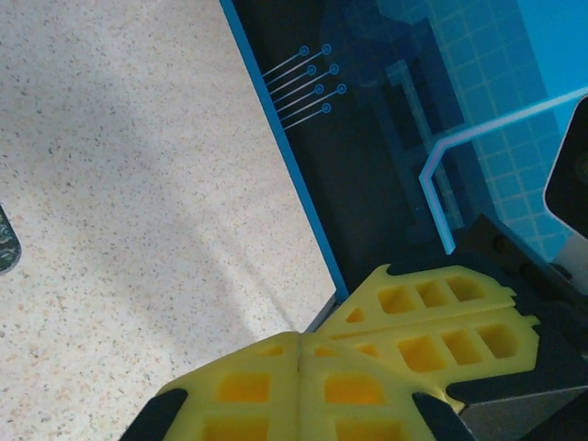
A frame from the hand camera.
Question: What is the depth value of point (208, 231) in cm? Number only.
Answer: 44.1

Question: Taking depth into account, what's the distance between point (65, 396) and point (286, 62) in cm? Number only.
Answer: 61.1

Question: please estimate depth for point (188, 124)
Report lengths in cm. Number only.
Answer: 46.8

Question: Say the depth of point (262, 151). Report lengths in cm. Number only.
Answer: 60.1

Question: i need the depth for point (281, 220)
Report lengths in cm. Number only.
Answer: 58.8

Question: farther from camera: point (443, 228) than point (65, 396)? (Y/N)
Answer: Y

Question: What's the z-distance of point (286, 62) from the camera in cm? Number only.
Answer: 67.2

